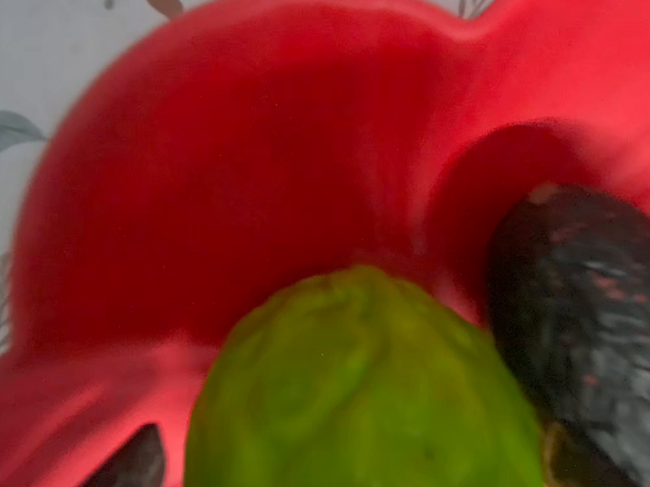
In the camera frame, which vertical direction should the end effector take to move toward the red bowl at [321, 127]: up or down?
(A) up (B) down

A

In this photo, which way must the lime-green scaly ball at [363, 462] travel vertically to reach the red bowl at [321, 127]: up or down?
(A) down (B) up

B

